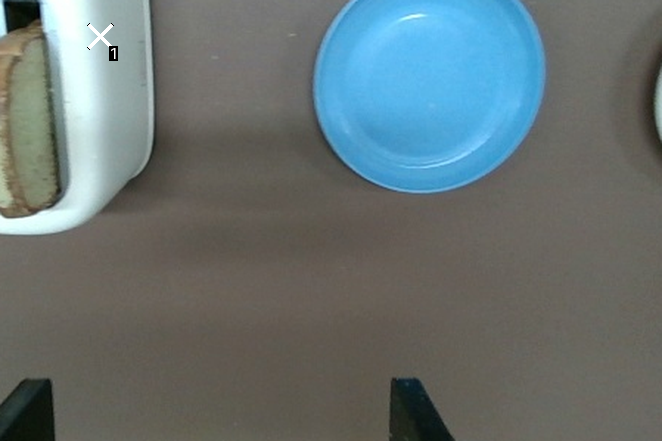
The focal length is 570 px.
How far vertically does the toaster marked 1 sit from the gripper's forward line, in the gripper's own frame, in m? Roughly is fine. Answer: 0.13 up
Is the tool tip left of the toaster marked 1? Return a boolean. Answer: False
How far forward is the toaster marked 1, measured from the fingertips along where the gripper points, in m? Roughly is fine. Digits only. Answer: 0.23
